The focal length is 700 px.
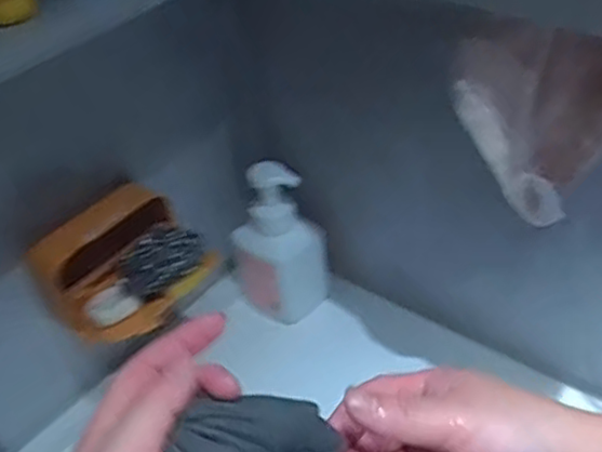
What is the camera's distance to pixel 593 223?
53.8cm

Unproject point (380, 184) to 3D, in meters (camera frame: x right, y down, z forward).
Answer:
(0.078, -0.040, 0.683)

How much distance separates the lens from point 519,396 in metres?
0.32

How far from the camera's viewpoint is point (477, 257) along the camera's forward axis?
0.66 m

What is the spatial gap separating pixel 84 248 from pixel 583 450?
0.42 meters

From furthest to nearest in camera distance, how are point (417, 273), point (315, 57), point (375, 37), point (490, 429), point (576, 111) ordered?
point (417, 273) > point (315, 57) > point (375, 37) > point (576, 111) > point (490, 429)

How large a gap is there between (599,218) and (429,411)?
293 mm

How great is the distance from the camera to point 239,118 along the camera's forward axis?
0.74 meters

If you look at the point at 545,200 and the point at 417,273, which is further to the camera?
the point at 417,273

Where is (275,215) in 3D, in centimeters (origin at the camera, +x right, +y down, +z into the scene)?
(-2.6, -1.0, 71.3)

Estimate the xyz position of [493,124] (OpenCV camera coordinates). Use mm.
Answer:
(127, -67, 464)

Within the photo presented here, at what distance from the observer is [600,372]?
637 millimetres

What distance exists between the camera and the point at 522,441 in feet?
0.98

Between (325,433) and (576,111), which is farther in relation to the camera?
(576,111)

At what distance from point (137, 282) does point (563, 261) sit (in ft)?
1.18

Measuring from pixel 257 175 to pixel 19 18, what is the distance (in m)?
0.29

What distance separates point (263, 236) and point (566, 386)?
328mm

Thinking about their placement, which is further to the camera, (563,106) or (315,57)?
(315,57)

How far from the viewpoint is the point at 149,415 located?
0.890 ft

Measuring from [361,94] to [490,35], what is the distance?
8.26 inches

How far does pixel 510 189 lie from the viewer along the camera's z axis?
0.50 meters

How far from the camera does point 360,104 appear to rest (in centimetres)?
64.2

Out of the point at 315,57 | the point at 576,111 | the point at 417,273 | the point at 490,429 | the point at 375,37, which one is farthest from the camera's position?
the point at 417,273
